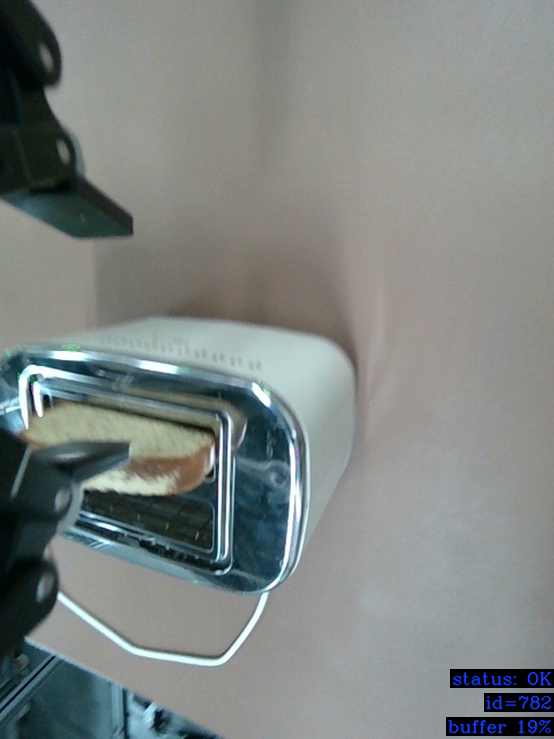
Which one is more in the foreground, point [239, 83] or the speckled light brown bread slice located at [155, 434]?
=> The speckled light brown bread slice located at [155, 434].
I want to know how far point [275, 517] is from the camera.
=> 26.5 cm.
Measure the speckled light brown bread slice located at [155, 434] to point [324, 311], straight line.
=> 20.7 cm.
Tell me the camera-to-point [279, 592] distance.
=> 50.4 cm.
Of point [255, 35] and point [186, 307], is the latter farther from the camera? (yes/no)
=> Yes.
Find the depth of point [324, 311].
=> 40.9 cm.
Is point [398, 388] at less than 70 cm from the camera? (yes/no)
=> Yes.
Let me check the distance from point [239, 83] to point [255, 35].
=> 3.8 cm.
